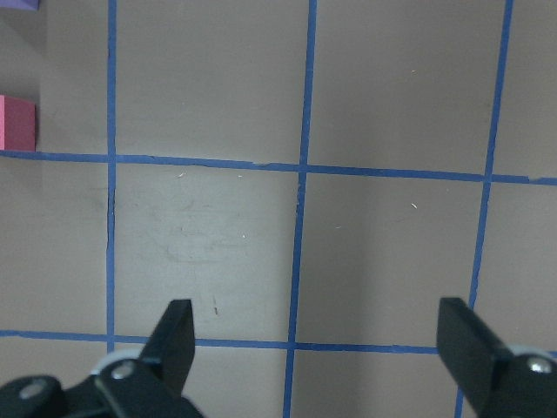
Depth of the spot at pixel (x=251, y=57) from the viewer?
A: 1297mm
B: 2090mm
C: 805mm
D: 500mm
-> D
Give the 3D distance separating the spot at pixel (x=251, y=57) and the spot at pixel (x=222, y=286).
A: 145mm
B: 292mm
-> B
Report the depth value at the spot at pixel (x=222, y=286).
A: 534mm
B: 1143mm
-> A
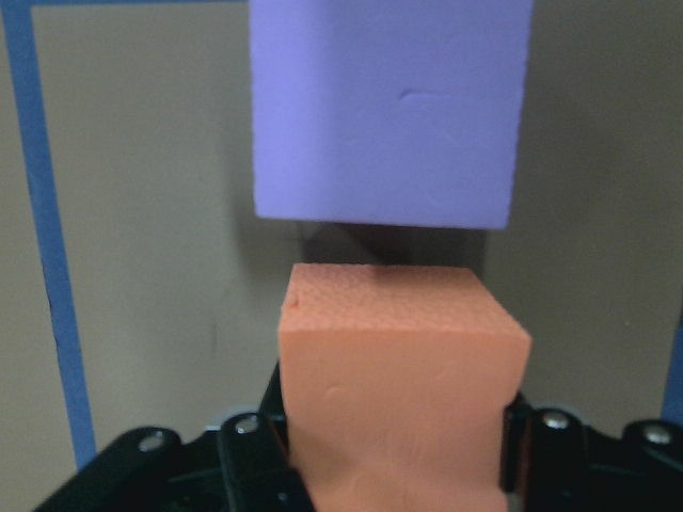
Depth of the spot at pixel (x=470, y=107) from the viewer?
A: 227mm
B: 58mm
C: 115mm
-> C
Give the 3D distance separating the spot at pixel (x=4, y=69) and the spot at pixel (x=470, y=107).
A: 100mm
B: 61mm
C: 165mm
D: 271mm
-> C
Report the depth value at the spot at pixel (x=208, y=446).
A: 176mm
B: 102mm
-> B
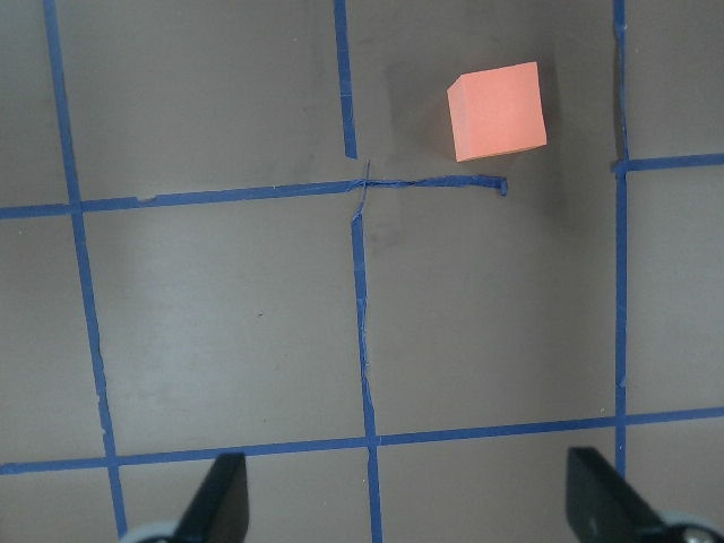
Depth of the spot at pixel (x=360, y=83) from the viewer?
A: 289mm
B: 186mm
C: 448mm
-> C
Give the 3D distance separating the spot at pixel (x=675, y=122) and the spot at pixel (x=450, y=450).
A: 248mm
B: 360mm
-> B
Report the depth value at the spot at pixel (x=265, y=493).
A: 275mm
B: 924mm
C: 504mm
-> C
